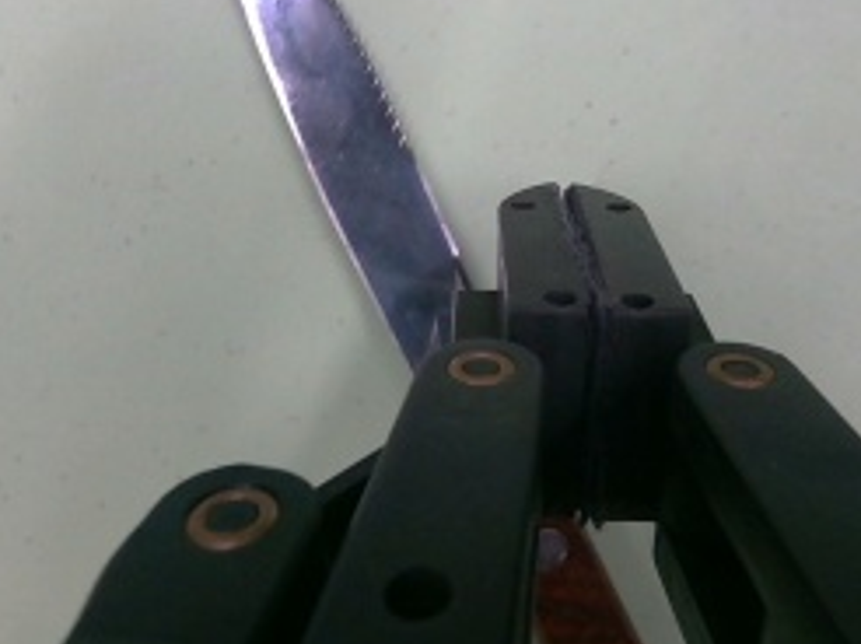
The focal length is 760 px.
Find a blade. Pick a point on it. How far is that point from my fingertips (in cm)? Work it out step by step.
Where the fingertips would meet: pixel (544, 247), depth ≈ 10.8 cm
Blade: pixel (337, 113), depth ≈ 11.9 cm
Forward = object depth − fingertip depth = 11.9 − 10.8 = 1.1 cm
Right of the fingertips ≈ -3.2 cm
Down from the fingertips ≈ -2.2 cm
Straight-line distance = √(forward² + right² + down²) = √(1.1² + (-3.2)² + (-2.2)²) = 4.0 cm
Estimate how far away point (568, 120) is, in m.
0.124
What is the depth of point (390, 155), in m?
0.120
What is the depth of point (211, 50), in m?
0.117
